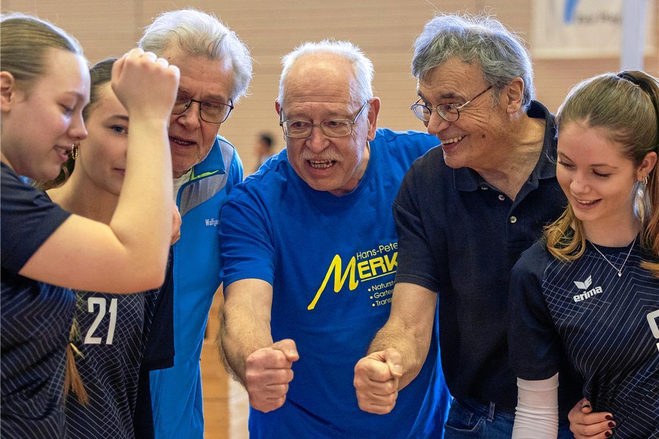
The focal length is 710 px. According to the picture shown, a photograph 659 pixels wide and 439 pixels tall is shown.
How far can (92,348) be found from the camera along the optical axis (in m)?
1.63

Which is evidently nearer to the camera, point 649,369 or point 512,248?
point 649,369

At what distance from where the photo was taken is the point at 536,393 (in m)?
1.88

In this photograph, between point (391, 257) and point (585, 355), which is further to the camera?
point (391, 257)

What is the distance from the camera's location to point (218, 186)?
7.96 ft

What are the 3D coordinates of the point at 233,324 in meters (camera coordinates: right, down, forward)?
(-0.27, 0.30, 2.05)

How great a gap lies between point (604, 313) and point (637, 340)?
0.32 feet

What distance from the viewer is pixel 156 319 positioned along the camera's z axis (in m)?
1.78

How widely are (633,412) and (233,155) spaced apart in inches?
60.2

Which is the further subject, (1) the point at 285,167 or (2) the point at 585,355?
(1) the point at 285,167

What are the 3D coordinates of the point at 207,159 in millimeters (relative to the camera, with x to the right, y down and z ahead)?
(-406, -199, 2379)

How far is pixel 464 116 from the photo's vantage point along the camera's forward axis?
2.17 meters

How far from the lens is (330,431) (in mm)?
2314

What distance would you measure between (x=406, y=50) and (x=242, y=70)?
24.0 feet

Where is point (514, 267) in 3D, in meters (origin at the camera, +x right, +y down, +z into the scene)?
(0.50, 0.13, 1.92)

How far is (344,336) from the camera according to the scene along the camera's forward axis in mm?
2297

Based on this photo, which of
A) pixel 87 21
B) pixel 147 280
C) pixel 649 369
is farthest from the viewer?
pixel 87 21

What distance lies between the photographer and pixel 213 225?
2.35 metres

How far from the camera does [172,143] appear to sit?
7.28 feet

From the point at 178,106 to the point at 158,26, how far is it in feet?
1.00

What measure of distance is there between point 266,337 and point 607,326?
2.97 ft

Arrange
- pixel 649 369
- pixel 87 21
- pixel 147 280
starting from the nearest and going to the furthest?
1. pixel 147 280
2. pixel 649 369
3. pixel 87 21

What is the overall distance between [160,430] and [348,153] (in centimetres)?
106
